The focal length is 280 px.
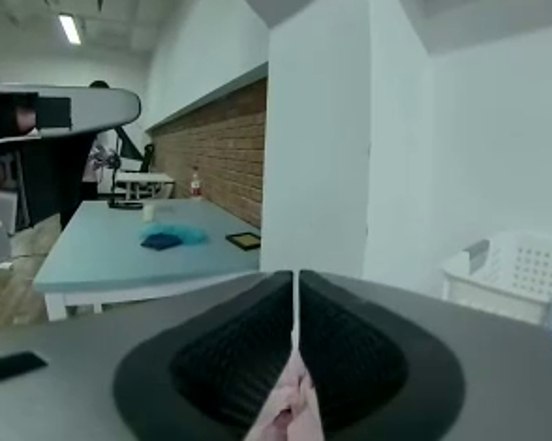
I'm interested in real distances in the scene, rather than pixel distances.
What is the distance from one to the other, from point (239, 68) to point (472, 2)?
2.952ft

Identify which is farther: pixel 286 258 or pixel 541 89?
pixel 286 258

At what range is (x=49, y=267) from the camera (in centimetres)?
71.6

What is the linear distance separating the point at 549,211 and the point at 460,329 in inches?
19.07

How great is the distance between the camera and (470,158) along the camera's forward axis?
1.520ft

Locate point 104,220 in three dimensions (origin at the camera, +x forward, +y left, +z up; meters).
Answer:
(1.236, 0.787, -0.033)

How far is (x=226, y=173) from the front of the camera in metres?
1.625

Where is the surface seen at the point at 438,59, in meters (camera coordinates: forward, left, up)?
(0.471, -0.345, 0.321)

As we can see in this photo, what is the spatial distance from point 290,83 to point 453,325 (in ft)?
2.220

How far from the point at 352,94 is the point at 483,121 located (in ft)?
0.846

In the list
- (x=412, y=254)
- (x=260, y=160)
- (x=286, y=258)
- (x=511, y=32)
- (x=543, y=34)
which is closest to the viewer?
(x=543, y=34)

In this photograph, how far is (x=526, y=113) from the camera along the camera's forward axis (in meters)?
0.354

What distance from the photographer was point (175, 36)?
239.3 cm

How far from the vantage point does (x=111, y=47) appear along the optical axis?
4.033 meters

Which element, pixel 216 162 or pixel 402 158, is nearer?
pixel 402 158

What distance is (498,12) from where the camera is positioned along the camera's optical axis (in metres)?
0.335

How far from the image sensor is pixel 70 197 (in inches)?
7.90

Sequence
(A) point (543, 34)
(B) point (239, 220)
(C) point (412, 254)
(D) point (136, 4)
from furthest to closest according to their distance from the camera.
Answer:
(D) point (136, 4) > (B) point (239, 220) > (C) point (412, 254) > (A) point (543, 34)

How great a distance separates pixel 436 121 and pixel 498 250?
0.284 metres

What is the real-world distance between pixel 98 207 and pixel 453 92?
1.693 meters

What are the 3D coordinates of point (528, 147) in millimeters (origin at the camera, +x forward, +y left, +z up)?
(366, -425, 96)

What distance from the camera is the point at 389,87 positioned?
0.441 m
